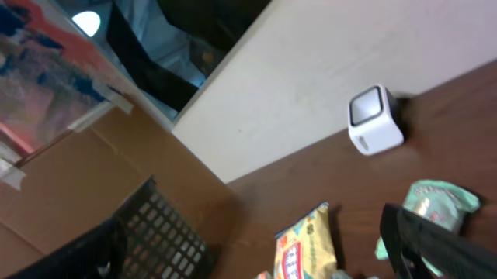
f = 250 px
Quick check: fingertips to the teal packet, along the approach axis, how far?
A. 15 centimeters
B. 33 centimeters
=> A
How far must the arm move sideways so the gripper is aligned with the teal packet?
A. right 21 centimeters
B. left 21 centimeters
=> A
